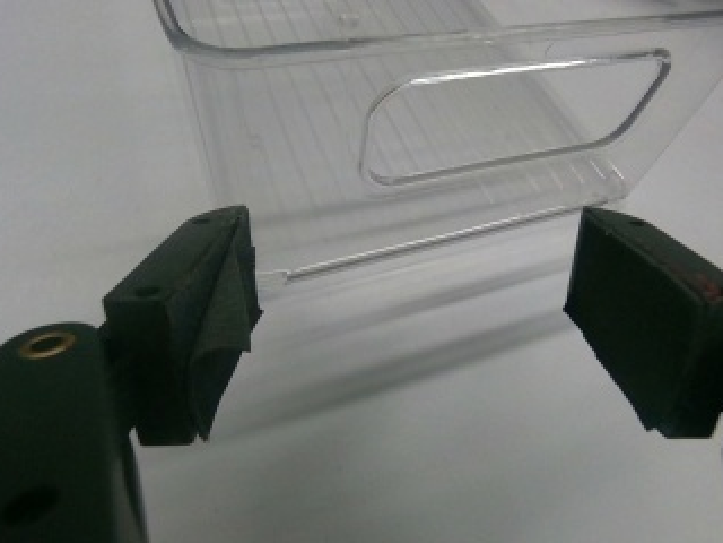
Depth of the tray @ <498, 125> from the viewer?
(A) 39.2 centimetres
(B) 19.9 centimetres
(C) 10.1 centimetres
B
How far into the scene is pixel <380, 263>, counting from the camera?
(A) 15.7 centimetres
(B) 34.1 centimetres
A
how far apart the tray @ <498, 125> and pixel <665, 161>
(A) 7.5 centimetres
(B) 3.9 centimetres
A
